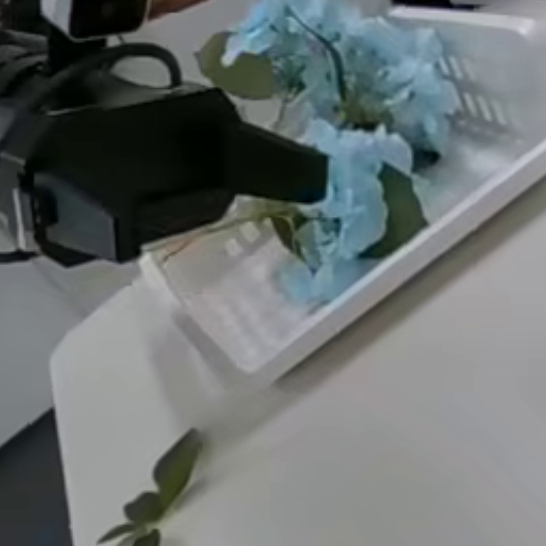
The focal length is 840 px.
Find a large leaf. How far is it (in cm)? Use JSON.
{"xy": [246, 77], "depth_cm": 90.1}
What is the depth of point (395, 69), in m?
0.77
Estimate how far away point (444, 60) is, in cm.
78.6
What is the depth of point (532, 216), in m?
0.68
